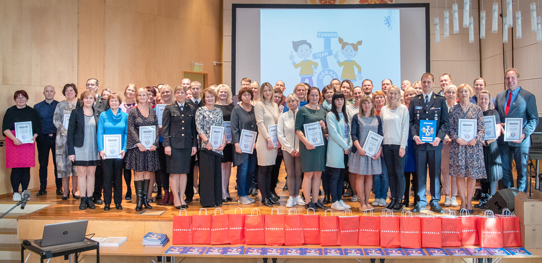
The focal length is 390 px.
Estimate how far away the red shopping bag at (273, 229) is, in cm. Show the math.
Edges: (274, 207), (275, 245)
Real span ~ 38.1 cm
Span in pixels = sqrt((275 - 274)**2 + (245 - 207)**2) = 38 px
Depth = focal length * real span / span in pixels = 390 * 38.1 / 38 = 391.0 cm
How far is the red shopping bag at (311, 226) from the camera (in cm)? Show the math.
Edges: (308, 209), (309, 244)
Real span ~ 35.4 cm
Span in pixels = sqrt((309 - 308)**2 + (244 - 209)**2) = 35 px
Depth = focal length * real span / span in pixels = 390 * 35.4 / 35 = 394.5 cm
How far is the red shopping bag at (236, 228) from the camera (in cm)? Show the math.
Edges: (236, 207), (236, 244)
Real span ~ 37.4 cm
Span in pixels = 244 - 207 = 37 px
Depth = focal length * real span / span in pixels = 390 * 37.4 / 37 = 394.2 cm
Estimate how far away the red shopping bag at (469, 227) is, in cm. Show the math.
Edges: (466, 209), (468, 245)
Real span ~ 36.1 cm
Span in pixels = sqrt((468 - 466)**2 + (245 - 209)**2) = 36 px
Depth = focal length * real span / span in pixels = 390 * 36.1 / 36 = 391.1 cm
